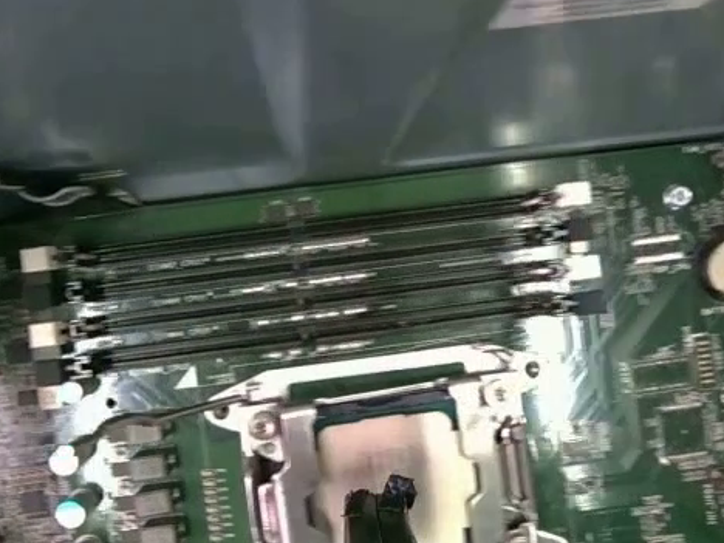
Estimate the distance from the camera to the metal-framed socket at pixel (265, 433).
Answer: 177 millimeters.
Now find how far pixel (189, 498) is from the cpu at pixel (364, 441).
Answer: 56 millimeters.
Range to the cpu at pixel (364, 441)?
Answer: 176 millimeters.
